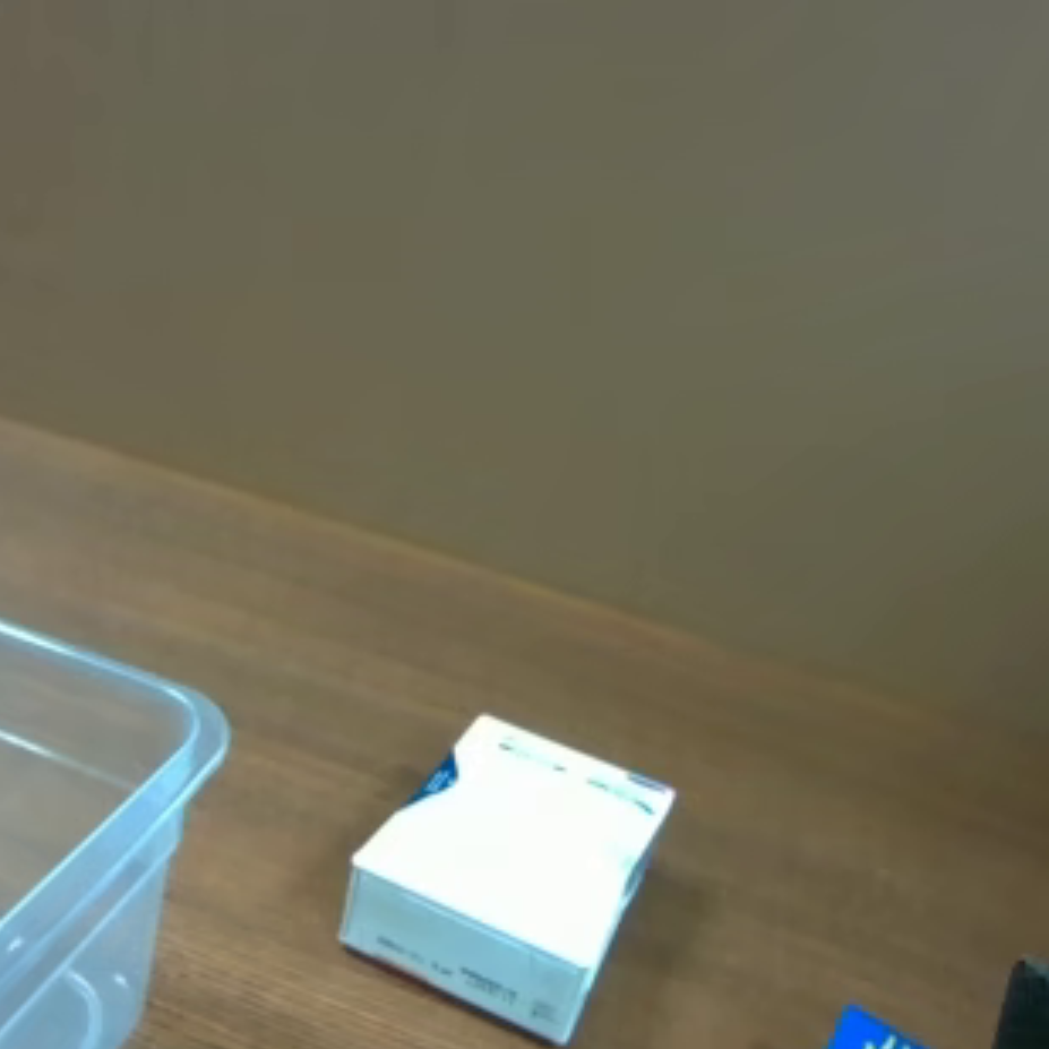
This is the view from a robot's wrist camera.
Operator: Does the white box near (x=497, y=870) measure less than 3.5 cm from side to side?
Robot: No.
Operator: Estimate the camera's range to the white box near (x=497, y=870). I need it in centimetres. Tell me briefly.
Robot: I'd say 34.6 cm.
